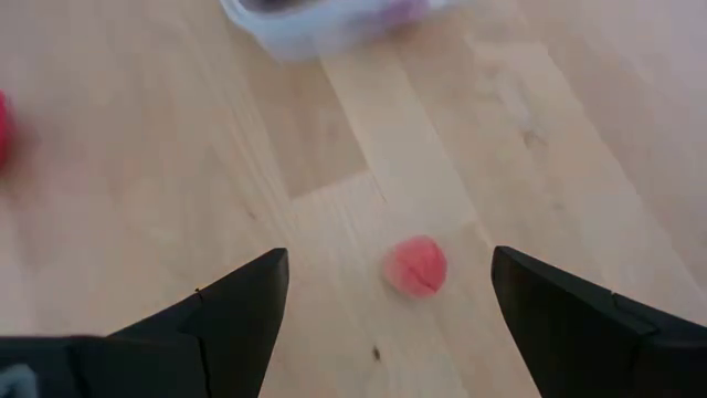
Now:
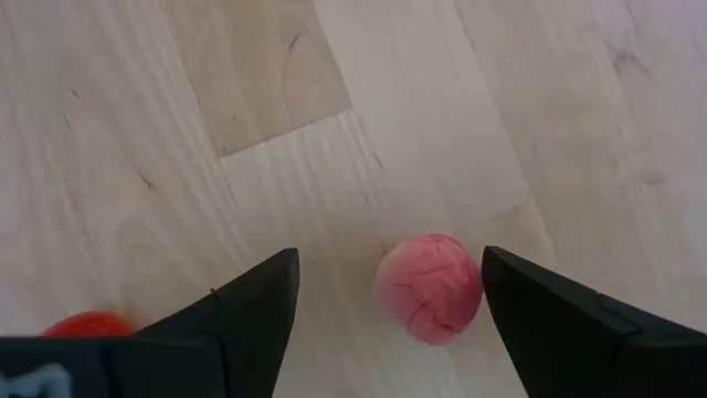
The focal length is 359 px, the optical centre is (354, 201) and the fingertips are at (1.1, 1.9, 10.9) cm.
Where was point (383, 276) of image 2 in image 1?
[391, 264]
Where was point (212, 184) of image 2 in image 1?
[287, 214]
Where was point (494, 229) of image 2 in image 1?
[456, 237]
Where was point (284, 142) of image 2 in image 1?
[329, 189]
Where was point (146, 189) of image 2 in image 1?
[250, 218]
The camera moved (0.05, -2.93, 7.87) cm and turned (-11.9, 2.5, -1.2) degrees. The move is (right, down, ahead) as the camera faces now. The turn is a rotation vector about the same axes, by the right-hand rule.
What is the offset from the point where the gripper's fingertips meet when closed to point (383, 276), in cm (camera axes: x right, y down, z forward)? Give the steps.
In image 1: (391, 264)
Lens distortion: small
Without the rotation = (391, 264) rotated by (11.9, -2.5, 1.2) degrees = (374, 189)
Parallax in y = 189 - 276 = -87 px
Pixels from centre = 189 - 201 = -12 px
Depth = (focal length * move down - pixels from centre * move ahead) / parallax = (359 * (-2.93) - (-12) * 7.87) / (-87) = (-1051.87 - (-94.44)) / (-87) = -957.43 / (-87) = 11.0 cm
Right of the camera = (x - centre x) * depth / focal length = (383 - 354) * 11.0 / 359 = 0.9 cm
Down from the camera = (y - centre y) * depth / focal length = (276 - 201) * 11.0 / 359 = 2.3 cm
From the fingertips = (right, down, depth) - fingertips = (0.9, 2.3, 11.0) - (1.1, 1.9, 10.9) = (-0.2, 0.4, 0.1) cm
Between the fingers? yes
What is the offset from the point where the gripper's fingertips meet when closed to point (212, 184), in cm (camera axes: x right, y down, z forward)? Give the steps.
In image 1: (287, 214)
Lens distortion: small
Without the rotation = (287, 214) rotated by (11.9, -2.5, 1.2) degrees = (270, 137)
Parallax in x = 270 - 212 = 58 px
Pixels from centre = 270 - 354 = -84 px
Depth = (focal length * move right - pixels from centre * move ahead) / parallax = (359 * 0.05 - (-84) * 7.87) / 58 = (17.95 - (-661.08)) / 58 = 679.03 / 58 = 11.7 cm
Right of the camera = (x - centre x) * depth / focal length = (212 - 354) * 11.7 / 359 = -4.6 cm
Down from the camera = (y - centre y) * depth / focal length = (184 - 201) * 11.7 / 359 = -0.6 cm
From the fingertips = (right, down, depth) - fingertips = (-4.6, -0.6, 11.7) - (1.1, 1.9, 10.9) = (-5.7, -2.5, 0.8) cm
Between the fingers? no
